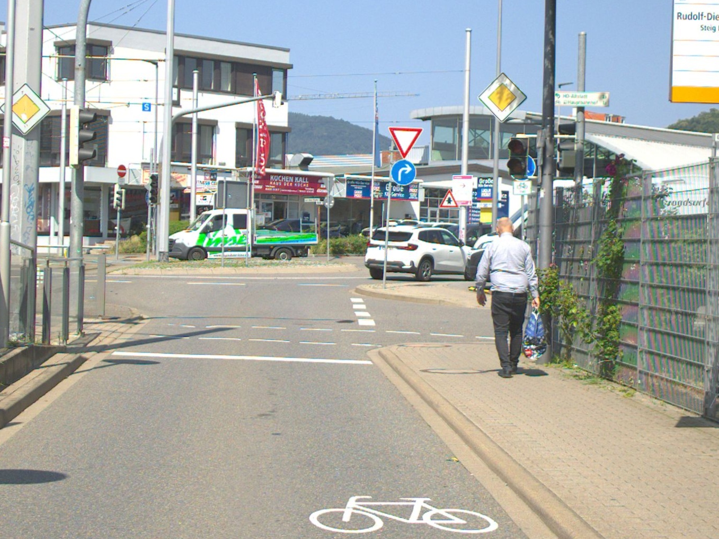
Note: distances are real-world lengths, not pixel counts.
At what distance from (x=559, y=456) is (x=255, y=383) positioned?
6403 mm

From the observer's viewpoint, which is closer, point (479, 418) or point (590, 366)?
point (479, 418)

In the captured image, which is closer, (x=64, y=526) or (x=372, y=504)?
(x=64, y=526)

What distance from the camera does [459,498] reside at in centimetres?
1054

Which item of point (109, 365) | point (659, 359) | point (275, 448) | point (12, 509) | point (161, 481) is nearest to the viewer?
point (12, 509)

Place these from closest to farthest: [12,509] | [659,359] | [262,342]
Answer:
[12,509] → [659,359] → [262,342]

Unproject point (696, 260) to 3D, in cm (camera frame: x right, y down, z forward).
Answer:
(285, -8, 1546)

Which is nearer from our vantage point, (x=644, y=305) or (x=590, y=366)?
(x=644, y=305)

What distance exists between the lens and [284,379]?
1874 cm

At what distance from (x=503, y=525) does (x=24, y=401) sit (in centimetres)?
609

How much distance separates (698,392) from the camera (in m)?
17.1

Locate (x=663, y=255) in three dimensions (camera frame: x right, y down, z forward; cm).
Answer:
(281, -13, 1692)

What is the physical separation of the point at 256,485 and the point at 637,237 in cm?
808

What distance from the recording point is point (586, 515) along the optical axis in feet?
31.4

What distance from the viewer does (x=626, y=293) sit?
18.5m

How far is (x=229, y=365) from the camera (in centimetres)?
2035

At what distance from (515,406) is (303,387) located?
9.16ft

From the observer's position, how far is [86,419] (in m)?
14.3

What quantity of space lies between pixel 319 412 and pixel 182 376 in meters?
3.54

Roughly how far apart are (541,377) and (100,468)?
323 inches

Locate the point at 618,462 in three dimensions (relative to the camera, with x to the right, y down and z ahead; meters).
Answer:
(1.68, 1.24, 11.83)

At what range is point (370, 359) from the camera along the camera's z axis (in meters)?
22.0

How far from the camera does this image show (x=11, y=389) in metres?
15.4
